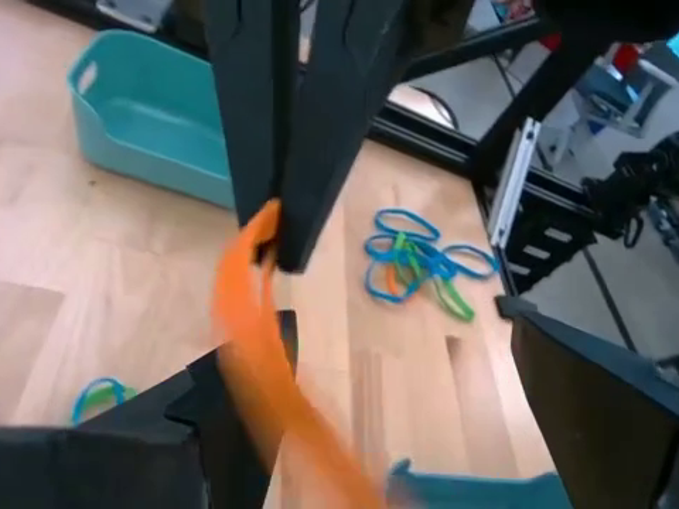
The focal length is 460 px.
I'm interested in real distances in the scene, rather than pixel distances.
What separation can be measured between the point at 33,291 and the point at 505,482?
30.7 cm

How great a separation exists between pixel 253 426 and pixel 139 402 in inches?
0.78

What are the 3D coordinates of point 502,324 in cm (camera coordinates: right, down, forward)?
(16.0, 6.8, 43.9)

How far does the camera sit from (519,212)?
2.056ft

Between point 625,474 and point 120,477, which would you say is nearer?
point 120,477

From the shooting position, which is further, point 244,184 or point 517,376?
point 517,376

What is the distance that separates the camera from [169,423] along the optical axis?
0.059m

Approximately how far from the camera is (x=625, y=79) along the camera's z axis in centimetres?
275.3

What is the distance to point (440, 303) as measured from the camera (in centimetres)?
41.8

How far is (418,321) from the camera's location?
1.282ft

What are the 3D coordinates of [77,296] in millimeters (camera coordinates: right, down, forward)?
(-156, 25, 280)

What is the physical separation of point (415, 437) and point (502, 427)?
0.088 m

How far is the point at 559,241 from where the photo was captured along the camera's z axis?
25.80 inches

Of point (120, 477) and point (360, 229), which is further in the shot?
point (360, 229)

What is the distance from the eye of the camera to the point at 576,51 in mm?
460

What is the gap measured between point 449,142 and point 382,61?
1.757ft

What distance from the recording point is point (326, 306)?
1.173 ft
